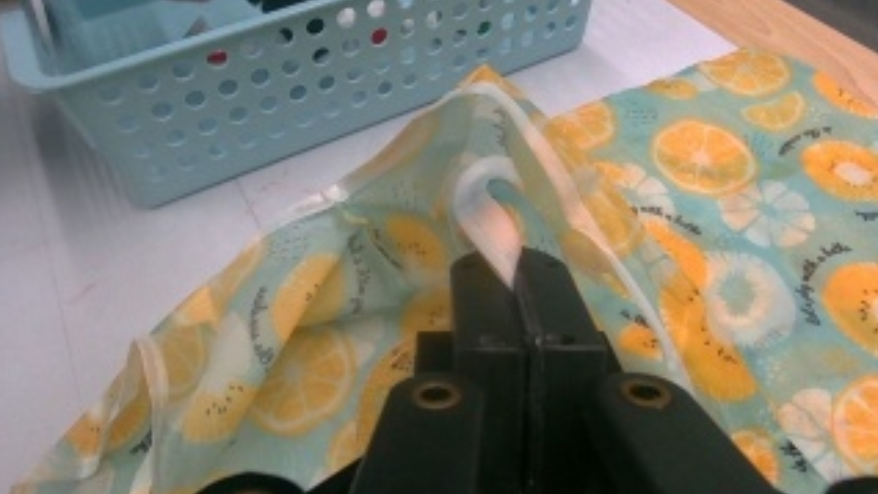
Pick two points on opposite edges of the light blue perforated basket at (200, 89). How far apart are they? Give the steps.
Actual size ≈ 26.4 cm
Opposite edges: (59, 103), (590, 0)
Apparent size = √((590 − 59)² + (103 − 0)²) = 541 px
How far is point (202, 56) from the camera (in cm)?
24.3
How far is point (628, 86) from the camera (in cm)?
34.0
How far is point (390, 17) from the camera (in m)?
0.275
